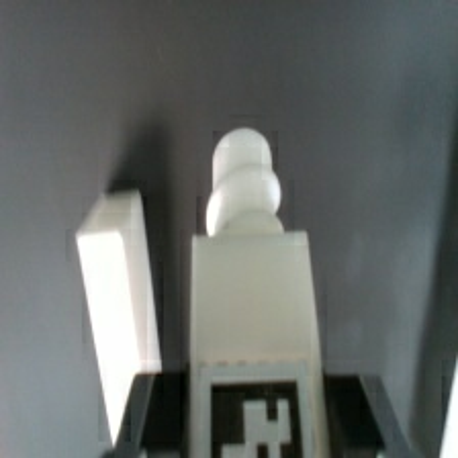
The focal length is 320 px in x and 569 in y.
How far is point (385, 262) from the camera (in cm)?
17.7
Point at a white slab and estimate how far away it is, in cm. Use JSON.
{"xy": [117, 287], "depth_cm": 15.3}
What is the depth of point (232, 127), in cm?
16.3
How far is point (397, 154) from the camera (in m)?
0.16
